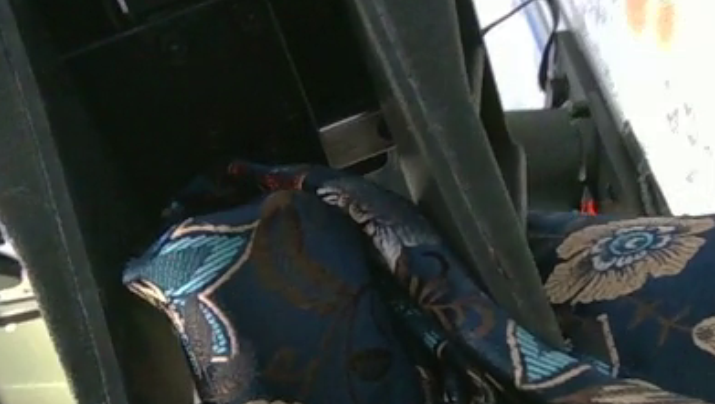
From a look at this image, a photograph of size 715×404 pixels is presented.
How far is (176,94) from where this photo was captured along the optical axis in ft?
0.48

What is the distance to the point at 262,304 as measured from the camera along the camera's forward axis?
98mm

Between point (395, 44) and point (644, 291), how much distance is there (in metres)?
0.05

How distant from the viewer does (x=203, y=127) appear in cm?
15.1

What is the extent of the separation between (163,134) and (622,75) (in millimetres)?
311

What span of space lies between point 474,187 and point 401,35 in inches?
0.92

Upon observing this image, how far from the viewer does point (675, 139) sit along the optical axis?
1.106 ft

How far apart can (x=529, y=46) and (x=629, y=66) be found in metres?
0.23

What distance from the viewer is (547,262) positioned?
11.4 centimetres

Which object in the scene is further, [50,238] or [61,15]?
[61,15]

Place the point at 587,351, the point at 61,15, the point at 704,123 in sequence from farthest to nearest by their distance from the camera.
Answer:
the point at 704,123 > the point at 61,15 > the point at 587,351

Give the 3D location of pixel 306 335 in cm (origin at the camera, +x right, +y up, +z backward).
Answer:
(-0.6, -1.7, -9.7)

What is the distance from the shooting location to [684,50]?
32.5cm

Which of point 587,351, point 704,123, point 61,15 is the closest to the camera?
point 587,351

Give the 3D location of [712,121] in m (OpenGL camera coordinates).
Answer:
(0.135, 0.030, -0.298)

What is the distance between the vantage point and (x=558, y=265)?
0.11 m

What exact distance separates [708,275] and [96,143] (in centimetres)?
9.7

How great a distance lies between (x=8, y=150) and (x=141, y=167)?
1.62 inches

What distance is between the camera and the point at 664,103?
34.7 centimetres

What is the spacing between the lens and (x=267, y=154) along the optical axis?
15.4 centimetres

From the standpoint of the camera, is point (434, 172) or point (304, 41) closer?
point (434, 172)

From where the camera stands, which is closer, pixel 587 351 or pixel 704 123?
pixel 587 351

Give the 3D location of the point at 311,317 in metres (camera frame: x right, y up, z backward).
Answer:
(-0.006, -0.014, -0.098)
